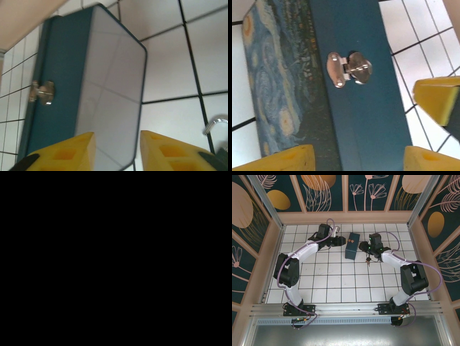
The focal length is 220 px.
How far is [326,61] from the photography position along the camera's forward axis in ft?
0.448

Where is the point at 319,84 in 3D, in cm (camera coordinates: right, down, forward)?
(-1.6, -0.1, 13.7)

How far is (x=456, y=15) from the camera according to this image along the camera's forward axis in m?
0.599

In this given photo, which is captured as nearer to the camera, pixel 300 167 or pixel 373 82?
pixel 300 167

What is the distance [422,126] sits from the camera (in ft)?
1.318

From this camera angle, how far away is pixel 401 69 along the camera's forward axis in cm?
39.7

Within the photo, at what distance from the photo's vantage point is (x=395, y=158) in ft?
0.535

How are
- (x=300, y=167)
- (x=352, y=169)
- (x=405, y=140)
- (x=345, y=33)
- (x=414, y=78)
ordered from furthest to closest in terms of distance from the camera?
(x=414, y=78) → (x=405, y=140) → (x=345, y=33) → (x=352, y=169) → (x=300, y=167)

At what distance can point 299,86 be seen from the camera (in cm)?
15.5

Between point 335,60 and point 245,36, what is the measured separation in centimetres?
13.5

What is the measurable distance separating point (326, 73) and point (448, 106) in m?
0.098

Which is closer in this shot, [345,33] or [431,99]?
[345,33]

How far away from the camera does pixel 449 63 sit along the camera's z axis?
51.9cm

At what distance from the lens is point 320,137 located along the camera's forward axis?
141 millimetres

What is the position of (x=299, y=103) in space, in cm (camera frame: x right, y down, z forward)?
(-3.2, 1.2, 15.7)

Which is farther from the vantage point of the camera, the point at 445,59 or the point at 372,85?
the point at 445,59

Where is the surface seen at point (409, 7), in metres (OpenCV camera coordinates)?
(0.134, -0.165, 0.457)

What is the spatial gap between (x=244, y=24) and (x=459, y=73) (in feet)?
1.636

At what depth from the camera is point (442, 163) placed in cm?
7.3

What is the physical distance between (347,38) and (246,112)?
136 millimetres

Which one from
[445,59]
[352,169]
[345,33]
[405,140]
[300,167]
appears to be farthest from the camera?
[445,59]

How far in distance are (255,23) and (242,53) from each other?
0.153 feet

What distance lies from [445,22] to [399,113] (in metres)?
0.469
